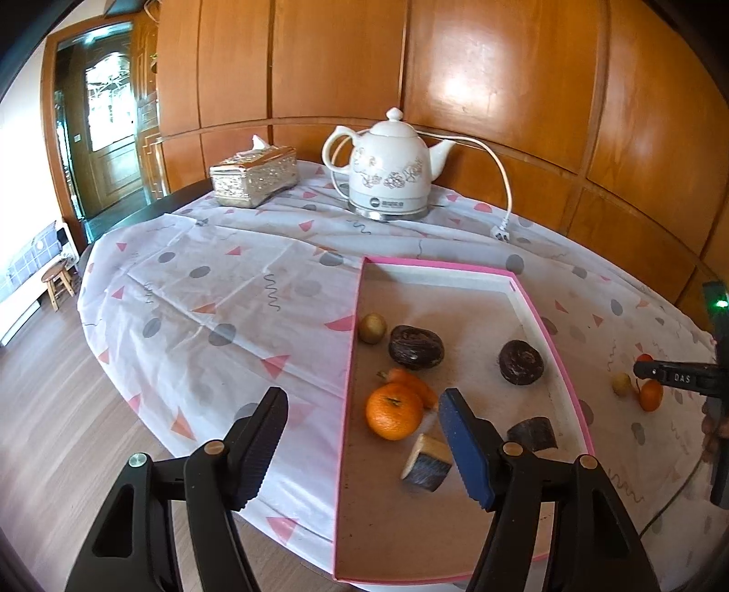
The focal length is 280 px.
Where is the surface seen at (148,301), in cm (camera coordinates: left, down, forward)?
(27.4, -2.1, 28.2)

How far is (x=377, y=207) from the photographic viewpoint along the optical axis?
44.8 centimetres

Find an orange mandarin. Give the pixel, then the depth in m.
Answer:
(394,412), 0.167 m

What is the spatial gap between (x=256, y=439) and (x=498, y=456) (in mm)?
74

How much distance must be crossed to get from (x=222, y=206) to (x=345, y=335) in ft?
1.504

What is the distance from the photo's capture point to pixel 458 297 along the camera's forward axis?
0.306m

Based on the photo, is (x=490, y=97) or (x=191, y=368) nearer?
(x=191, y=368)

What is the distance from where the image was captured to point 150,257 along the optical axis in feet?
1.191

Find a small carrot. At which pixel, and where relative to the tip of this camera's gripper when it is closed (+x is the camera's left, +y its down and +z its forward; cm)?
(413, 383), offset (-3.7, 1.3, 6.9)

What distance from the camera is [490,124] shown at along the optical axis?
0.397 meters

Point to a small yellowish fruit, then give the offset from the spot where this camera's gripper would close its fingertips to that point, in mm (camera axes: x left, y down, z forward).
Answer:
(372, 328), offset (-8, -26, 106)

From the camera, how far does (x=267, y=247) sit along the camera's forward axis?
14.80 inches

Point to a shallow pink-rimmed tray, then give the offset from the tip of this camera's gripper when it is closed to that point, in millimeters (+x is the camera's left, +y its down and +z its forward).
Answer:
(472, 318), offset (-117, -33, 151)

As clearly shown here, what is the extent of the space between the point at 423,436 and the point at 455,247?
0.287 m

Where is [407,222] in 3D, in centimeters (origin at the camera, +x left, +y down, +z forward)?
(-7.3, -15.5, 43.4)

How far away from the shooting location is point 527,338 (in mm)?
263

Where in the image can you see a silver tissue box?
(253, 178)

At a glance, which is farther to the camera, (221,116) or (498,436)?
(221,116)

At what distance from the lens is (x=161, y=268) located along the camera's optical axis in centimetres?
33.8

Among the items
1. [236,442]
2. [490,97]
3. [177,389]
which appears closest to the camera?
[236,442]

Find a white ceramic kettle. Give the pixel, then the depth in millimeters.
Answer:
(390, 169), 399 millimeters

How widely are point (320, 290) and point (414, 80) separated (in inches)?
18.84

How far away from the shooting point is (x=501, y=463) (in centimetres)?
6.7
